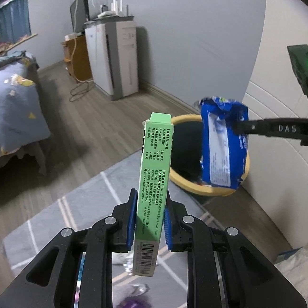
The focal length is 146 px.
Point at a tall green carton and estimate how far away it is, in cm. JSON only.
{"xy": [154, 171], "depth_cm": 8.9}
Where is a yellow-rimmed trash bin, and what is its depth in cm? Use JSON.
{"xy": [183, 120], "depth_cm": 41.7}
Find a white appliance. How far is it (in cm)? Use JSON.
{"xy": [117, 61], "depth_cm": 76.7}
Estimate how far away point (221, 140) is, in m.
0.192
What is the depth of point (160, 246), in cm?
24.3
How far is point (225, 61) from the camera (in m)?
0.467
